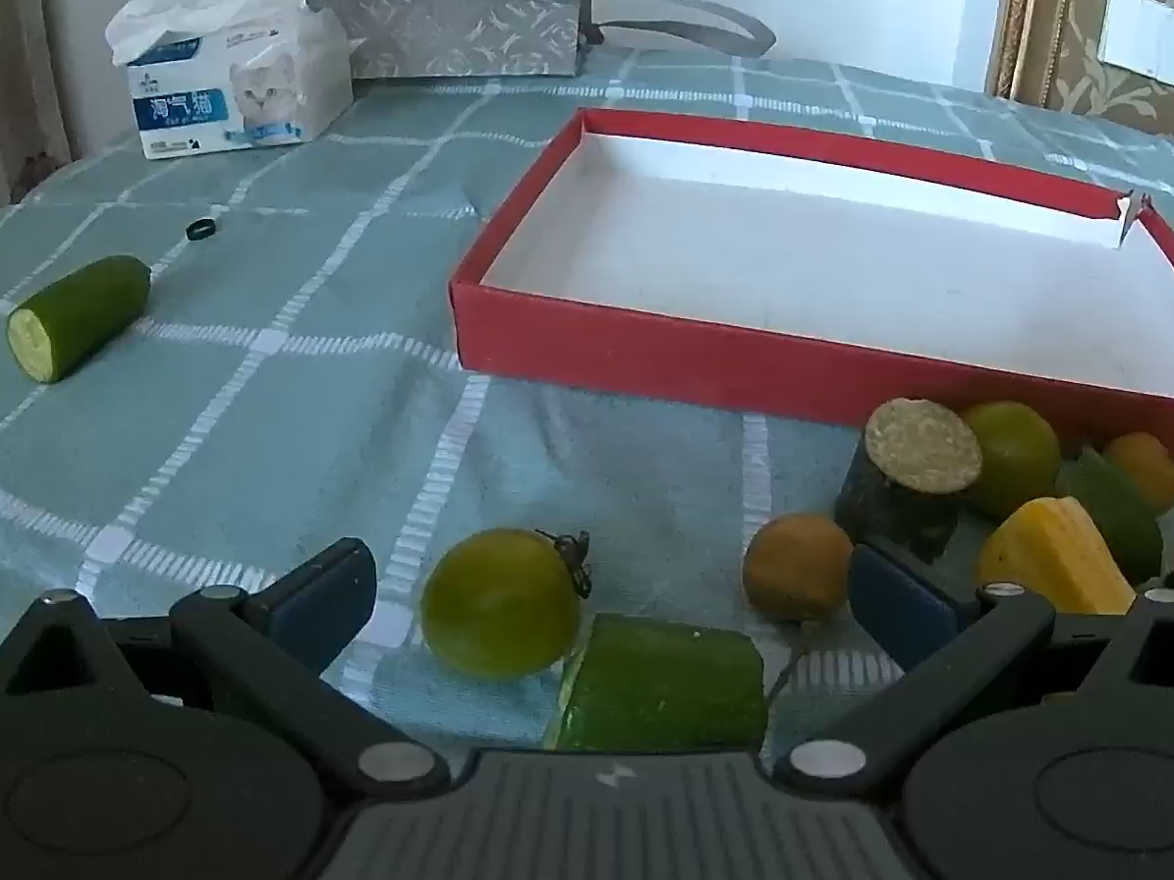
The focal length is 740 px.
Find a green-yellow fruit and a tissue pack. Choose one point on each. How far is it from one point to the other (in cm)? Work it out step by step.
Green-yellow fruit: at (498, 608), depth ≈ 14.1 cm
Tissue pack: at (274, 81), depth ≈ 39.0 cm
Offset in the image plane ≈ 29.0 cm
Depth offset = 39.0 - 14.1 = 24.9 cm
Total distance = √(offset in the image plane² + depth offset²) = √(29.0² + 24.9²) = 38.2 cm
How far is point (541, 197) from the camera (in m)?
0.312
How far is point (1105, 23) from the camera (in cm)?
60.8
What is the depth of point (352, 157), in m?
0.401
